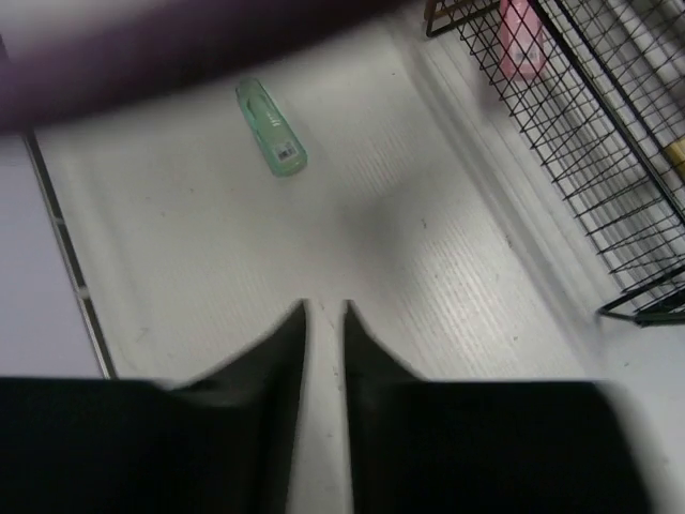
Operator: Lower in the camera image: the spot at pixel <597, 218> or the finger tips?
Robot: The finger tips.
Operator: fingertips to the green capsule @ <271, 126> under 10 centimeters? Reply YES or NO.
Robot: NO.
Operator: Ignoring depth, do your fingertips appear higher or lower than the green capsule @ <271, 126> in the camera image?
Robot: Lower.
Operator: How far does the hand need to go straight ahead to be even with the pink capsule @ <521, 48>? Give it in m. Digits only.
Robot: 0.221
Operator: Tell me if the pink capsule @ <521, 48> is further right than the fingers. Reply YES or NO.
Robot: YES.
